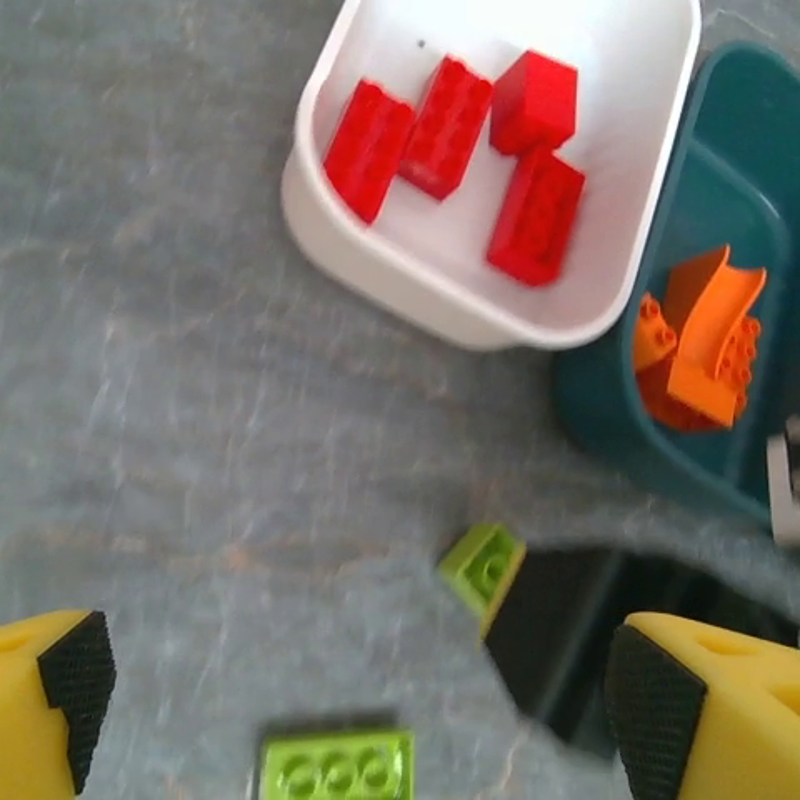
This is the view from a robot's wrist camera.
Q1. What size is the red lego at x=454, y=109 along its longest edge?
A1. It comes to about 2.6 inches.

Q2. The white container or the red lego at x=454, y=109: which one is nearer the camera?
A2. The white container, by the look of it.

